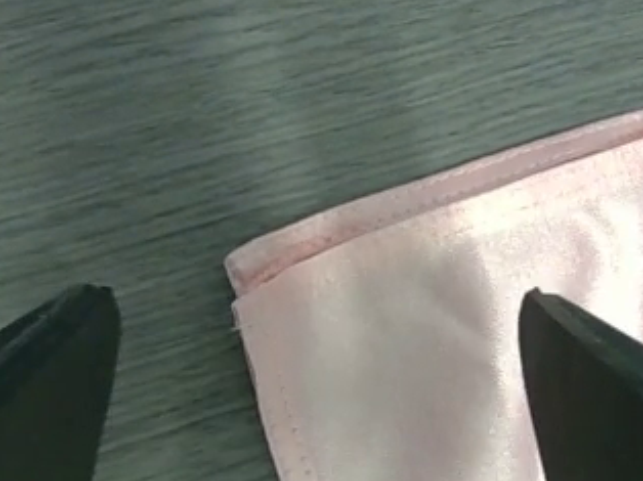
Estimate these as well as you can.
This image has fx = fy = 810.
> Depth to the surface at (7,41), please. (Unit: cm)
16.8 cm.
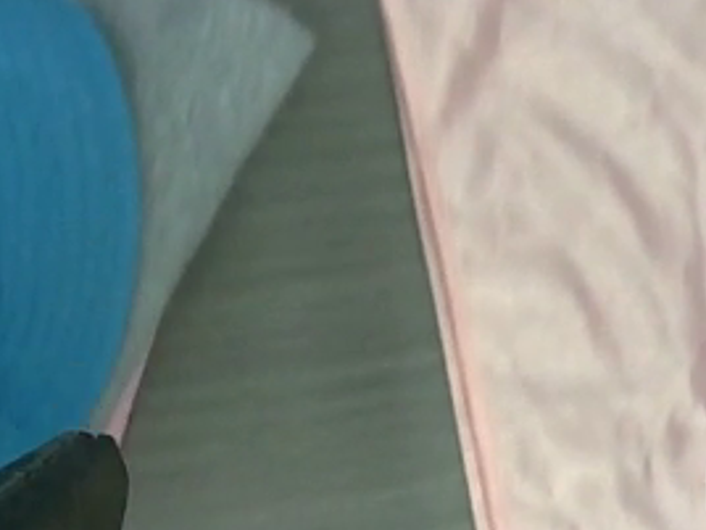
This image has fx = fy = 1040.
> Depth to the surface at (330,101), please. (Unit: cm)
40.5 cm.
